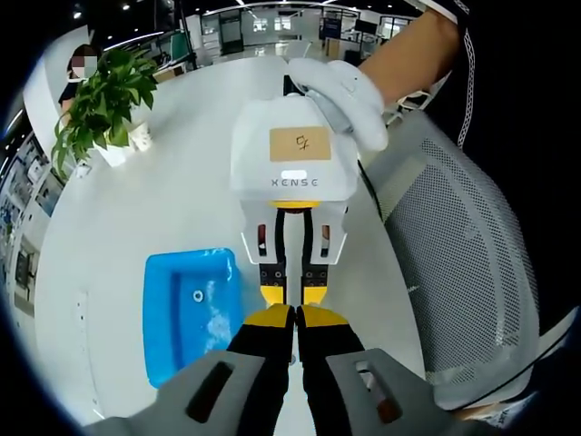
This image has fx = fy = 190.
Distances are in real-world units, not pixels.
### need distance the spot at pixel (388, 187) to the spot at pixel (351, 285)
19.1 cm.

### Range to the spot at pixel (348, 240)?
25.9 cm.

### Is the spot at pixel (192, 170) less than 20 cm from the camera? Return a boolean.
False

### Along the viewing direction, how far away is the spot at pixel (388, 187)?
31.2 cm.

### Does the gap between the lens and the spot at pixel (255, 176) exceed 3.4 cm? Return a boolean.
True

